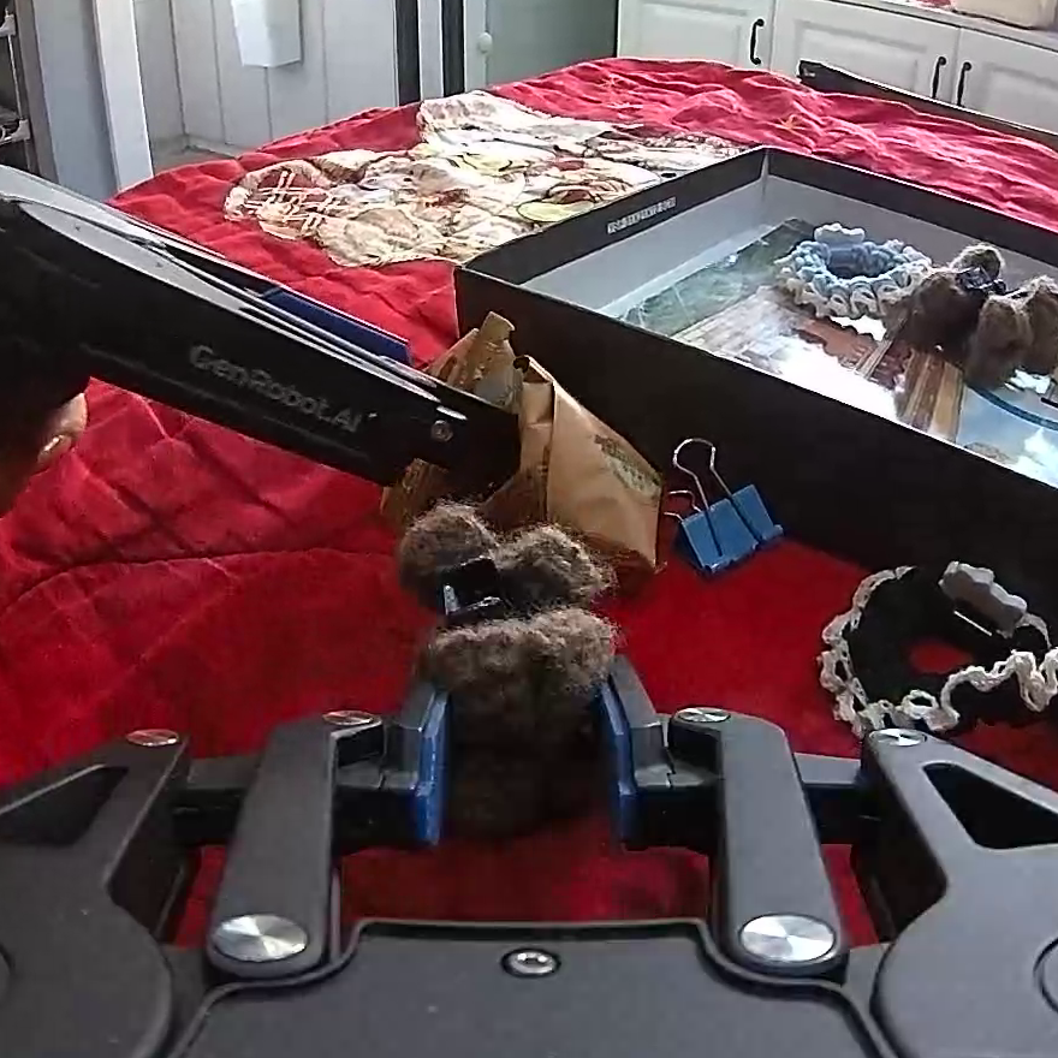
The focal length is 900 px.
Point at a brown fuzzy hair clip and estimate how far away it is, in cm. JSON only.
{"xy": [522, 655], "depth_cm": 12.5}
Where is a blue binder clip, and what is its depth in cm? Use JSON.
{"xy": [729, 524], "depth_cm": 22.4}
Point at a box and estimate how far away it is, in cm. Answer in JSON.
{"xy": [836, 465], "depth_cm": 21.1}
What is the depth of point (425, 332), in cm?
32.7
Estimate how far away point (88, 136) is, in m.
1.329
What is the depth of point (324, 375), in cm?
16.0
